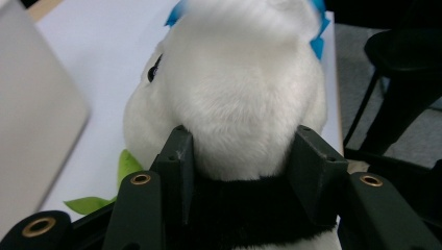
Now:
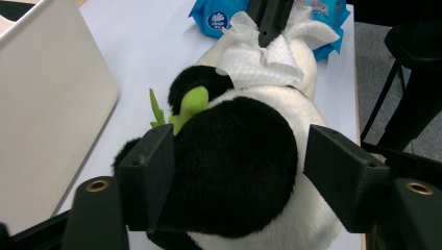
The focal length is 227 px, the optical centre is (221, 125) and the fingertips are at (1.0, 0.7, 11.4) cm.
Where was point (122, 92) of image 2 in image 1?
[93, 110]
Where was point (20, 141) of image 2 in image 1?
out of view
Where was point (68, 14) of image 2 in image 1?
[22, 30]
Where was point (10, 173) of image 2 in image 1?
out of view
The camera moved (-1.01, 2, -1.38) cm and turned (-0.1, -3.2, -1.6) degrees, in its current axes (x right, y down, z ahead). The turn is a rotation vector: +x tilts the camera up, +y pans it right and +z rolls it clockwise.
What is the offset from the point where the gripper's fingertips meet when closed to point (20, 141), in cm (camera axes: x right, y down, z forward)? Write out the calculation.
In image 1: out of view, so can't triangulate
Depth: about 17.1 cm
Right of the camera: about -15.3 cm
Down from the camera: about 1.2 cm
Offset = (right, down, depth) - fingertips = (-15.3, 1.2, 17.1) - (1.0, 0.7, 11.4) = (-16.3, 0.5, 5.7) cm
Between the fingers? no
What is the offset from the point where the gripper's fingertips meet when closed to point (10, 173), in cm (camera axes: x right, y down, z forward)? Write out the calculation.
In image 1: out of view, so can't triangulate
Depth: about 16.9 cm
Right of the camera = (x - centre x) * depth / focal length = (10 - 221) * 16.9 / 227 = -15.7 cm
Down from the camera = (y - centre y) * depth / focal length = (173 - 125) * 16.9 / 227 = 3.6 cm
Offset = (right, down, depth) - fingertips = (-15.7, 3.6, 16.9) - (1.0, 0.7, 11.4) = (-16.7, 2.9, 5.5) cm
Between the fingers? no
